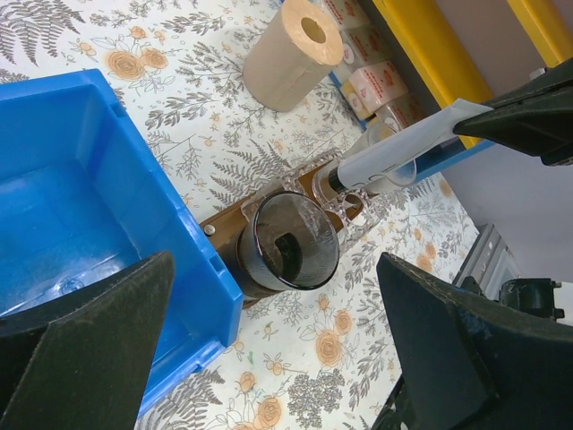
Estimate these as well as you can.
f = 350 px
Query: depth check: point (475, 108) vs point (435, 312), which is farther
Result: Point (475, 108).
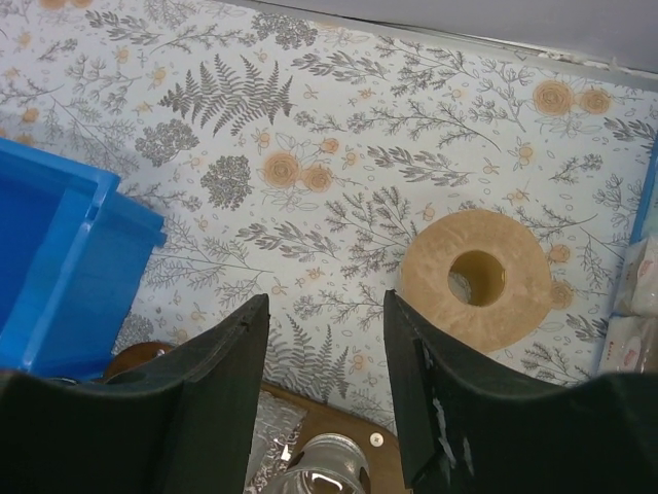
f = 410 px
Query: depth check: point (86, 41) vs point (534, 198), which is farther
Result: Point (86, 41).
